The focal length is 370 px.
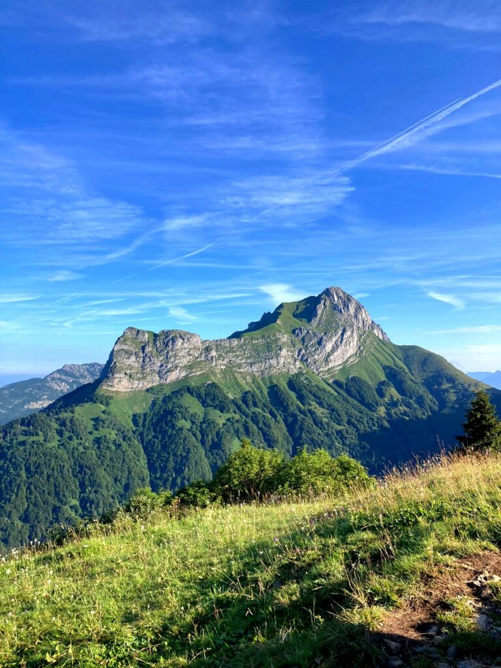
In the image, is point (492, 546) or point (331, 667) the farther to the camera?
point (492, 546)

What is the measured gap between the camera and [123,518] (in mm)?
16422

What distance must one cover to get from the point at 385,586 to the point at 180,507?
14432 millimetres

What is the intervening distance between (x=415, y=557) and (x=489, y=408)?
49.9 m

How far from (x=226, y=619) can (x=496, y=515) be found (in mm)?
6023

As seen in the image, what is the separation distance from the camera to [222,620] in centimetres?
698

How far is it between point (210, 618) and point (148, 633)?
117cm

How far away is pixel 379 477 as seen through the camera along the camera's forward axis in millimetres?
15219

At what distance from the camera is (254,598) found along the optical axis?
7367mm

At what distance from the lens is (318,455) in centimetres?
5634

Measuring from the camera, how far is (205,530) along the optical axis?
1273cm

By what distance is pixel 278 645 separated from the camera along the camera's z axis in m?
5.78

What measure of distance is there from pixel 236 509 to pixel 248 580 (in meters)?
8.94

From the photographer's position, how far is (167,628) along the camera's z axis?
720 cm

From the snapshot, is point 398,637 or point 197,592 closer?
point 398,637

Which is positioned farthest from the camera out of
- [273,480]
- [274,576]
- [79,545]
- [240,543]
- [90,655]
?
[273,480]

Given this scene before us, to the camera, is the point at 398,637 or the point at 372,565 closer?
the point at 398,637

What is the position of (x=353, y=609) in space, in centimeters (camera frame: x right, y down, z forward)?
(164, 436, 593)

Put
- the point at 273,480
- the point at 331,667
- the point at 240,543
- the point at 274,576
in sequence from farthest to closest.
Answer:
the point at 273,480, the point at 240,543, the point at 274,576, the point at 331,667

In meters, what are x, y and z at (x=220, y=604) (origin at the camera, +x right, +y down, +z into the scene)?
(-0.62, 5.53, 7.65)

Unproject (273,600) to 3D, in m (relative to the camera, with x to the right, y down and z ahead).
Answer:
(0.44, 5.08, 7.14)

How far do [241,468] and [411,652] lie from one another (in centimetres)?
4473

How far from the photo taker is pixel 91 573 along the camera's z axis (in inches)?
401
